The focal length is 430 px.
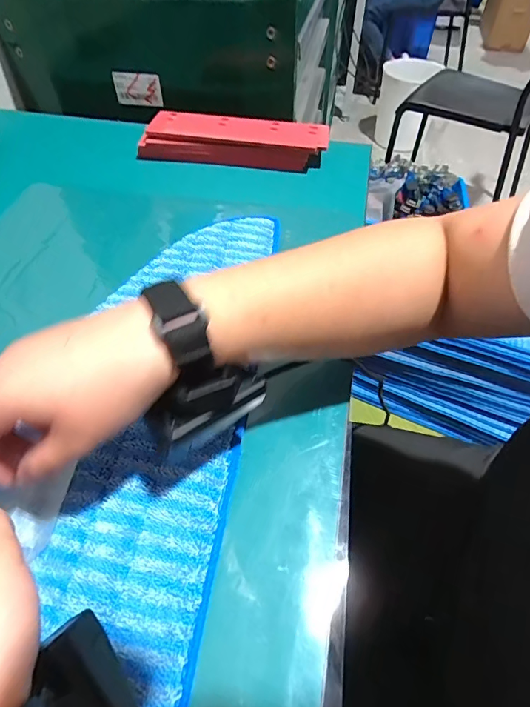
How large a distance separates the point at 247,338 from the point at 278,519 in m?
0.124

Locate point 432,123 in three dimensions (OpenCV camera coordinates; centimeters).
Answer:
(77.3, -106.0, 197.7)

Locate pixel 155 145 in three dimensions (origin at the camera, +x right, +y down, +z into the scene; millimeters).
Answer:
(-144, -272, 562)

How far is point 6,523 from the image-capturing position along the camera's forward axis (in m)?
0.190

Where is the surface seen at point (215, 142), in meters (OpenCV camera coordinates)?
(-0.064, -0.269, 0.548)

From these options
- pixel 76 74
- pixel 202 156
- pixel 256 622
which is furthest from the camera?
pixel 76 74

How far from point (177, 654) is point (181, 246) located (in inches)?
13.17

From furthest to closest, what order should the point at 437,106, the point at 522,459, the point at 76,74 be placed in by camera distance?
the point at 437,106 > the point at 76,74 > the point at 522,459

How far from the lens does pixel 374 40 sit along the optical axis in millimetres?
2311

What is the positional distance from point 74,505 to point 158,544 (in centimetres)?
6.0

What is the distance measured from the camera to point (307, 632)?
241 mm

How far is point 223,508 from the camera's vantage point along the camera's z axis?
276 mm

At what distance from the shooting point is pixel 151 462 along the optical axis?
0.934ft

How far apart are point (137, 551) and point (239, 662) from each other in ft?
0.268

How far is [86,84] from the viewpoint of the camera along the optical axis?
2.328 feet

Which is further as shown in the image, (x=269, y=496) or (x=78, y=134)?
(x=78, y=134)

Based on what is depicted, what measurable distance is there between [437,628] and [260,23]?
28.97 inches

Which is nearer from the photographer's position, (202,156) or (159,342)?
(159,342)

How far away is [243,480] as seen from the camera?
0.952 feet

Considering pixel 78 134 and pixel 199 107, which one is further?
pixel 199 107

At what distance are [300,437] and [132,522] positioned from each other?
0.411 feet

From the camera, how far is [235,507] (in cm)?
27.9

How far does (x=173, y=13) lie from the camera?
597 mm
